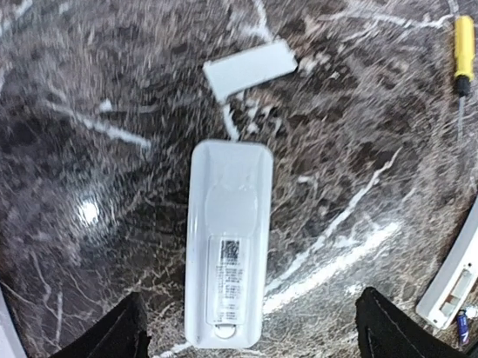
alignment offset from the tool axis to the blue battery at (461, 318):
Right: 0.204 meters / down: 0.143 meters
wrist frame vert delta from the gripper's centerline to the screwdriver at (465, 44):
Up: 0.091 meters
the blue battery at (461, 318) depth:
0.203 meters
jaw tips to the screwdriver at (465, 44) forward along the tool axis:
0.193 meters
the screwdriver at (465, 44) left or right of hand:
Right
